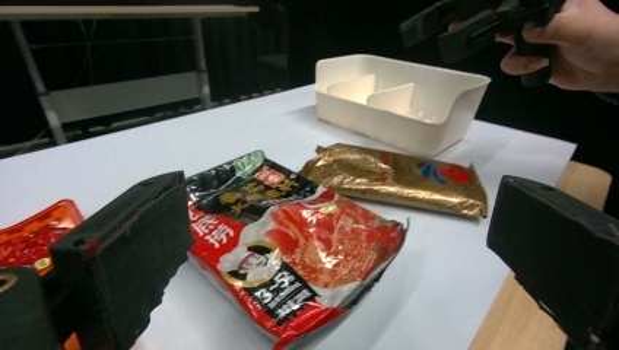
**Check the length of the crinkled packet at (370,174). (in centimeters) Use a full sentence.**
Tip to tip, the crinkled packet at (370,174) measures about 18.8 centimeters.

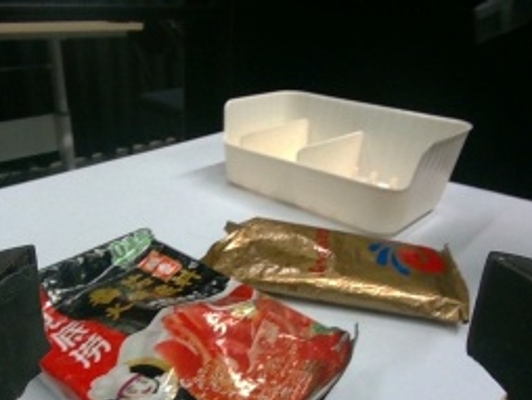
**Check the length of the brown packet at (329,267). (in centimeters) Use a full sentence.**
Tip to tip, the brown packet at (329,267) measures about 18.6 centimeters.

